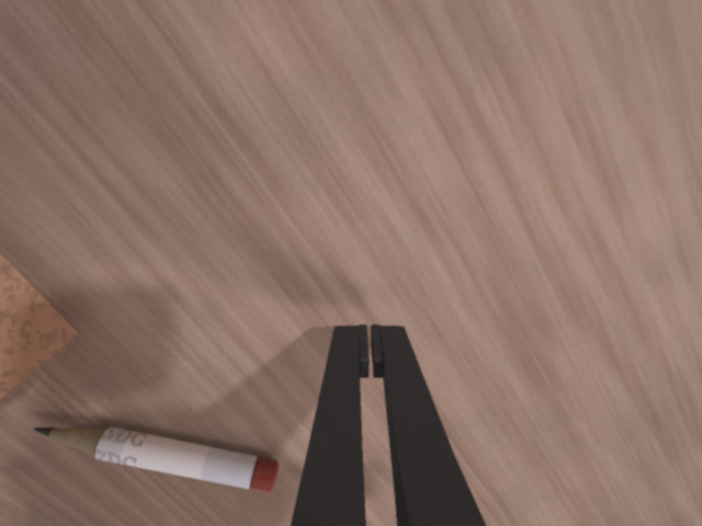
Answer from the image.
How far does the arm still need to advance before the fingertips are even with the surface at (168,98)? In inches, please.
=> 0.5
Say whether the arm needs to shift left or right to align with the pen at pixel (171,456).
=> left
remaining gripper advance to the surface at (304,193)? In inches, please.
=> 0.5
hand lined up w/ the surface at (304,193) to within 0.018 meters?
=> No
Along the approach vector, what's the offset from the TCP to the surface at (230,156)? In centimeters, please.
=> 1.3
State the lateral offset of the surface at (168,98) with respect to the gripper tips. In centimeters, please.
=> 4.9 left
